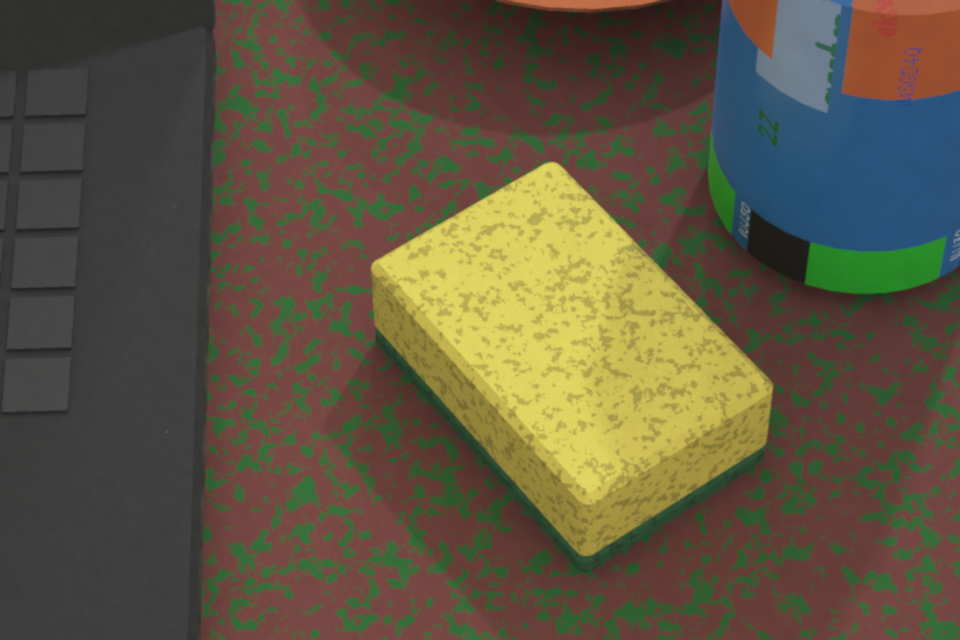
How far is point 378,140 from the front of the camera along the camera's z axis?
0.794 meters

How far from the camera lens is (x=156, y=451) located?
2.362 ft

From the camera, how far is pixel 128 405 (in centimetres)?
72.8

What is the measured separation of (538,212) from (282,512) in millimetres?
97

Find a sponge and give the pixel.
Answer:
[570,364]

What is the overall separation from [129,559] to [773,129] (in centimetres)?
18.5

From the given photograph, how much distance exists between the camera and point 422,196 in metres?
0.783

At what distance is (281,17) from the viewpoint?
0.821 metres

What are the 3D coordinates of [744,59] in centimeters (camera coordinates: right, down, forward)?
(6.3, -6.2, 71.5)

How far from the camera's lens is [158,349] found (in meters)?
0.738

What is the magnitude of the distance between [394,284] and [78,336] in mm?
81

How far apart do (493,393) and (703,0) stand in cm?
16.9

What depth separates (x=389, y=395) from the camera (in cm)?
74.4

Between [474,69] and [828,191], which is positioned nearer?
[828,191]

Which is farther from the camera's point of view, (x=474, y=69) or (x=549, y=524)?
(x=474, y=69)

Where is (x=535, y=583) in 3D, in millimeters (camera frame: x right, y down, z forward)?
(13, 63, 711)

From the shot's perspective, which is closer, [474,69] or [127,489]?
[127,489]

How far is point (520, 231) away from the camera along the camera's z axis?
0.734 metres
